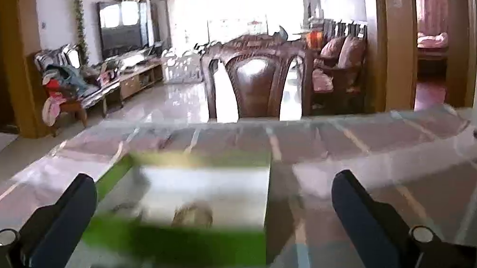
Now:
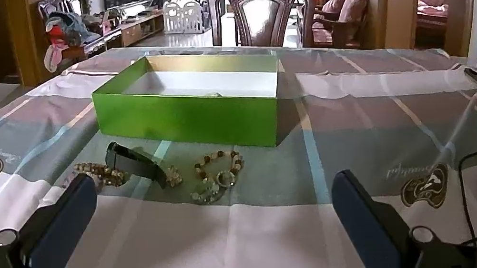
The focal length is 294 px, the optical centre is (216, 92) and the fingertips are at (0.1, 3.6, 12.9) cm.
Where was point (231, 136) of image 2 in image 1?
[218, 260]
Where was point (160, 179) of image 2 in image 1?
out of view
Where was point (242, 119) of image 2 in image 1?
[229, 244]
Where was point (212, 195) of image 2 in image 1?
out of view
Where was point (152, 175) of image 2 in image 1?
out of view
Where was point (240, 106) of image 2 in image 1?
[226, 235]
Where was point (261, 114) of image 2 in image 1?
[249, 239]
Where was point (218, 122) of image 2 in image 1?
[203, 248]
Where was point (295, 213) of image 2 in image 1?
out of view
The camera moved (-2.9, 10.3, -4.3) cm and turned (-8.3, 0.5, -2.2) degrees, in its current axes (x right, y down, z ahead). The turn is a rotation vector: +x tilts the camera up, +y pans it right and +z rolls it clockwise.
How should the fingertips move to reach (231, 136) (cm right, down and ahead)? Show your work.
In image 1: (218, 260)
Lens distortion: too large to triangulate
Depth by eye ≈ 39.6 cm
Right of the camera = (x − centre x) × depth / focal length = (231 − 216) × 39.6 / 294 = 2.0 cm
Down from the camera = (y − centre y) × depth / focal length = (136 − 92) × 39.6 / 294 = 5.9 cm
From the fingertips = (right, down, depth) − fingertips = (2.0, 5.9, 39.6) − (0.1, 3.6, 12.9) = (1.9, 2.3, 26.7) cm
Between the fingers? no
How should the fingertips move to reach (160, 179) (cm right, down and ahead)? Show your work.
In image 1: out of view, so can't triangulate
Depth by eye ≈ 32.7 cm
Right of the camera ≈ -6.4 cm
Down from the camera ≈ 10.2 cm
From the fingertips = (right, down, depth) − fingertips = (-6.4, 10.2, 32.7) − (0.1, 3.6, 12.9) = (-6.5, 6.6, 19.8) cm
Between the fingers? no
